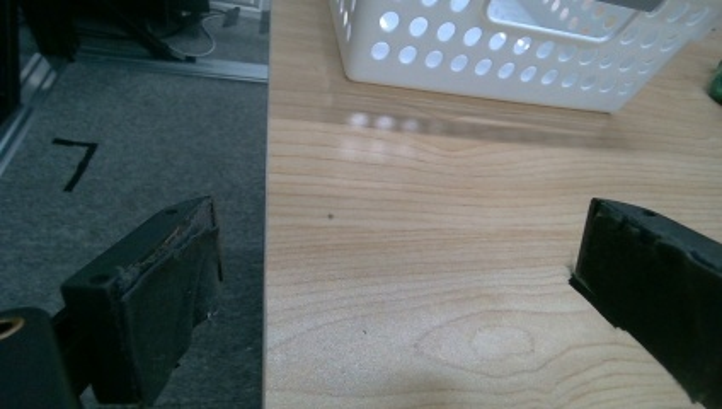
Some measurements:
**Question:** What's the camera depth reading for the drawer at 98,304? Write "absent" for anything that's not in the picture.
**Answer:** absent

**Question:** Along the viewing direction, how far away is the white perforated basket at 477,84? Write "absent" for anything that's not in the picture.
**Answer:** 21.4 centimetres.

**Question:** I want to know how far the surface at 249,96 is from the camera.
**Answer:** 118.4 centimetres.

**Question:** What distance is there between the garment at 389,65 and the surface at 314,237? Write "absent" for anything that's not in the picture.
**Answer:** absent

